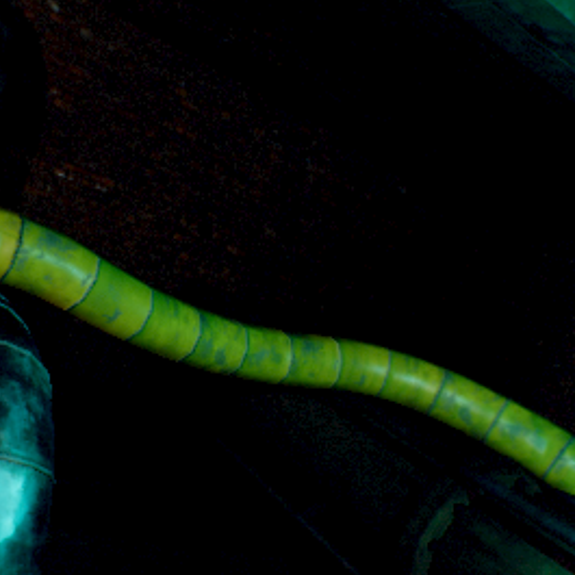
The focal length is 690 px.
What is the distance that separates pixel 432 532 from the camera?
465 centimetres

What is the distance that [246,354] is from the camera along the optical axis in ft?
16.4

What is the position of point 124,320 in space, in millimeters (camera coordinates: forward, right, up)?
(4257, -1050, -221)

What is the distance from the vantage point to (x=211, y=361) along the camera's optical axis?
485 cm

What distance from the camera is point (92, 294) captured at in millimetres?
4055

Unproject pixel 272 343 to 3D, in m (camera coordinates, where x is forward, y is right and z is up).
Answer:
(5.19, -0.15, -0.44)

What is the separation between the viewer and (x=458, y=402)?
5545mm

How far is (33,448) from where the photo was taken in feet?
8.29

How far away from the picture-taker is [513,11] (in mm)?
3527

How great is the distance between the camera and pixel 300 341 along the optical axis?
5376mm

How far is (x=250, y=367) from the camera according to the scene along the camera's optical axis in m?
5.07
